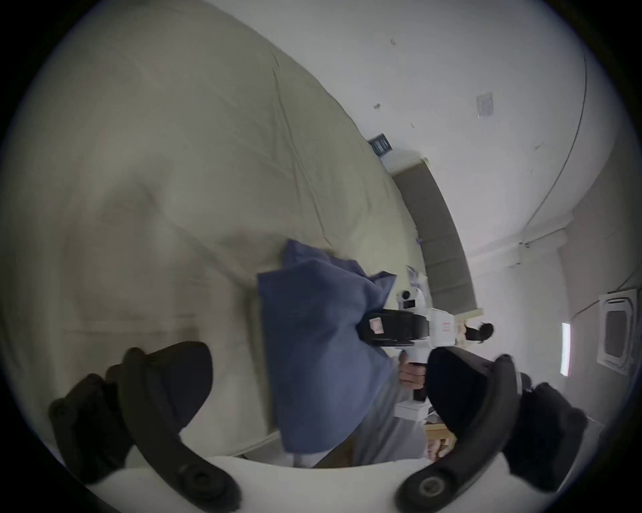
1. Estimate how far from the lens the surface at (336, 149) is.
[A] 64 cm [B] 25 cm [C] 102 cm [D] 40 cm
D
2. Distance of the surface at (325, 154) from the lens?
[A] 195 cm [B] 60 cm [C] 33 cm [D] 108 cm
C
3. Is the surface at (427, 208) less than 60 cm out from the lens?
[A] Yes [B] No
B
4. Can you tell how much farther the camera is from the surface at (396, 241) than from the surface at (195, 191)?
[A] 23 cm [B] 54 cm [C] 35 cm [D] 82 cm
B
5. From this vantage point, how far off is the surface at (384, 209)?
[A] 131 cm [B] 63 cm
B
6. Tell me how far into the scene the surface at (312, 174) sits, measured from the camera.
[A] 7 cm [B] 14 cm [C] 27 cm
C
